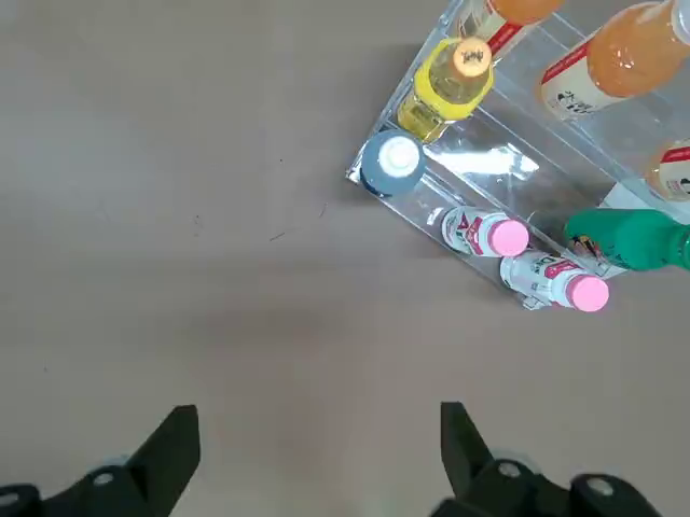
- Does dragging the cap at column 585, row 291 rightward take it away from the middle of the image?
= yes
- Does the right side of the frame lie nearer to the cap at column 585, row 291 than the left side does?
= yes
